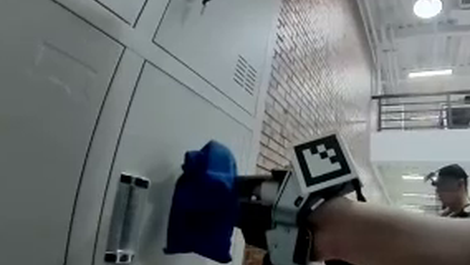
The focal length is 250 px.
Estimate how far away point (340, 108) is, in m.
2.707
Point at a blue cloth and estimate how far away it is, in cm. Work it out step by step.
Position in the image: (202, 214)
Edges: (197, 254), (215, 142)
Size in the image = √((215 − 197)² + (254 − 142)²) = 113 px
Real size ≈ 14.4 cm
Distance from the camera = focal length × real size / size in the image = 250 × 14.4 / 113 = 31.9 cm
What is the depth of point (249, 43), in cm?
49.8
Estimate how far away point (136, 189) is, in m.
0.284
